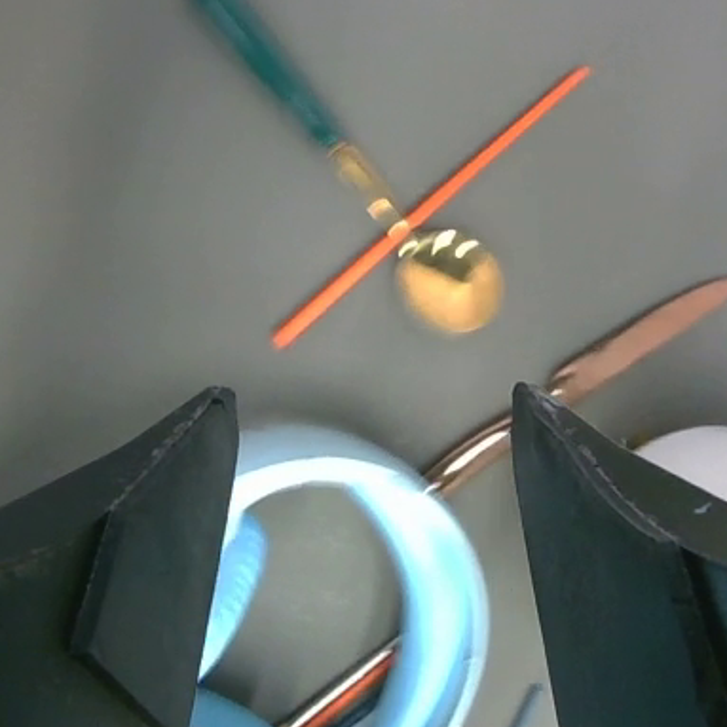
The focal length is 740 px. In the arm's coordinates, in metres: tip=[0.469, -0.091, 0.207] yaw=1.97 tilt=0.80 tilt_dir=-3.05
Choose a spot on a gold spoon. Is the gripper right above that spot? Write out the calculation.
Gold spoon: pixel (452, 283)
Going straight down, the gripper lands at: (251, 301)
Offset right in the image ≈ 0.082 m
Offset up in the image ≈ 0.008 m
Image right, in the arm's axes = (cos(yaw), sin(yaw)) = (cos(1.97), sin(1.97)) = (-0.389, 0.921)
Image up, in the arm's axes = (-sin(yaw), cos(yaw)) = (-0.921, -0.389)
Move = offset right × image right + offset up × image up = 0.082 × (-0.389, 0.921) + 0.008 × (-0.921, -0.389) = (-0.039, 0.072) m
Goal = tip + move = (0.469, -0.091) + (-0.039, 0.072) = (0.430, -0.019) m
Distance to move = √((-0.039)² + 0.072²) = 0.082 m
Lined up (within 0.02 m)? 0.082 ≥ 0.02, so no
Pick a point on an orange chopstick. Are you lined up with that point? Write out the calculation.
Orange chopstick: pixel (312, 312)
Going straight down, the gripper lands at: (251, 301)
Offset right in the image ≈ 0.026 m
Offset up in the image ≈ -0.005 m
Image right, in the arm's axes = (cos(yaw), sin(yaw)) = (cos(1.97), sin(1.97)) = (-0.389, 0.921)
Image up, in the arm's axes = (-sin(yaw), cos(yaw)) = (-0.921, -0.389)
Move = offset right × image right + offset up × image up = 0.026 × (-0.389, 0.921) + (-0.005) × (-0.921, -0.389) = (-0.006, 0.026) m
Goal = tip + move = (0.469, -0.091) + (-0.006, 0.026) = (0.463, -0.065) m
Distance to move = √((-0.006)² + 0.026²) = 0.027 m
Lined up (within 0.02 m)? 0.027 ≥ 0.02, so no
